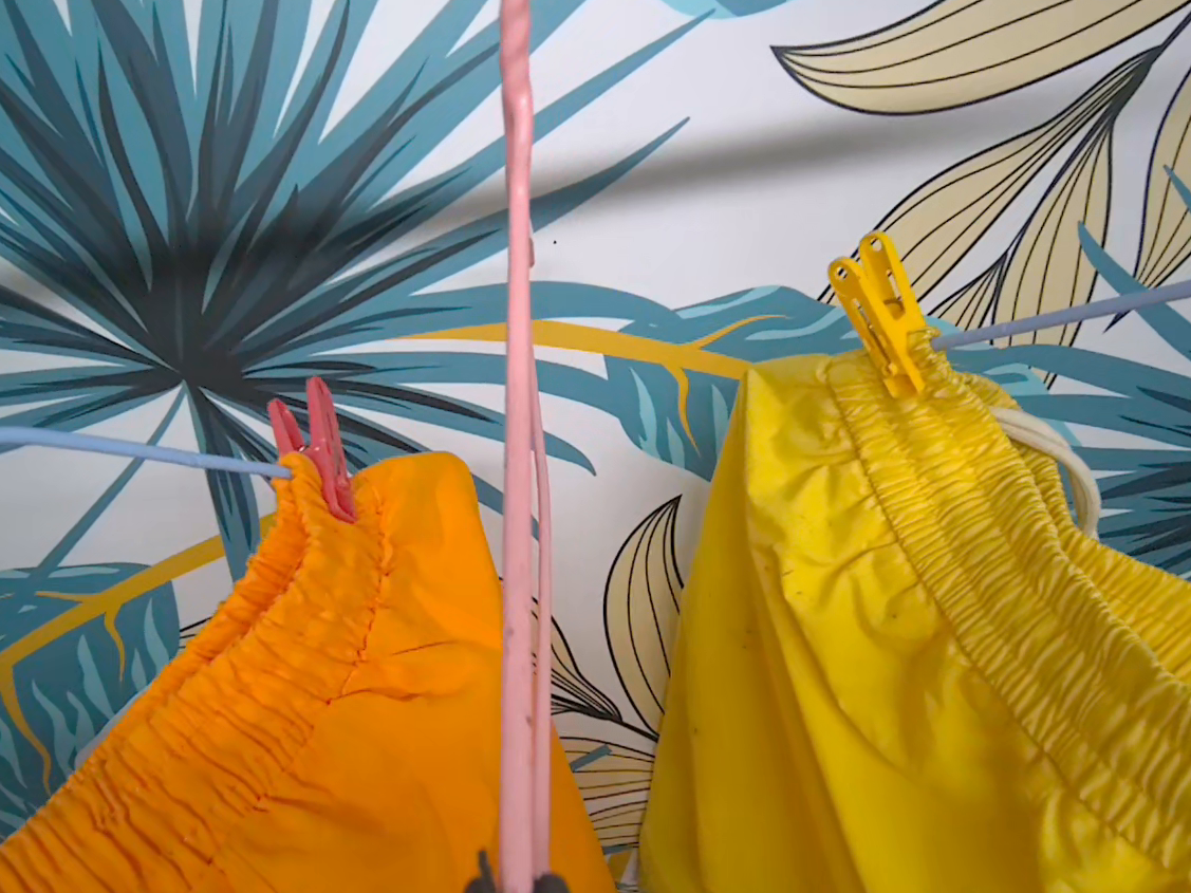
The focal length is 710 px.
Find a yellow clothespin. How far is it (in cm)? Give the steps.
Position in the image: (871, 281)
Endpoints: (857, 255), (925, 383)
Span in pixels = √((925 − 857)² + (383 − 255)²) = 145 px
Real span ≈ 5.1 cm
Distance from the camera = focal length × real span ÷ span in pixels = 710 × 5.1 ÷ 145 = 25.0 cm
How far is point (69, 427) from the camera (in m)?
0.408
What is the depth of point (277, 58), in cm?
34.3
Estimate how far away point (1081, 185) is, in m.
0.407
